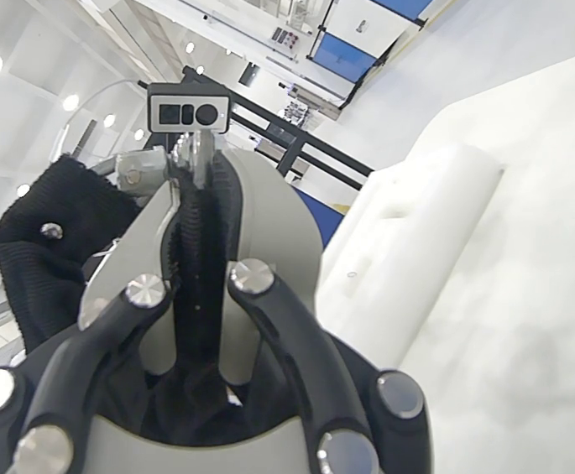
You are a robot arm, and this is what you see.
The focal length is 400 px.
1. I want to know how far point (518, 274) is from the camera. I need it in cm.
28.8 cm
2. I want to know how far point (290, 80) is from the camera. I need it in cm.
401.6 cm
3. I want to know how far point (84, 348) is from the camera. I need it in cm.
7.3 cm
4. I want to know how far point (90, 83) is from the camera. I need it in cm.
476.2 cm
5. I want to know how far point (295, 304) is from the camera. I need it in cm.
8.6 cm
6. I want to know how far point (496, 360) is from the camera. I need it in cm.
26.6 cm
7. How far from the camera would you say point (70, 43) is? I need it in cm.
415.1 cm
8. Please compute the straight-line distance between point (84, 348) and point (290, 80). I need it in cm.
426.8 cm
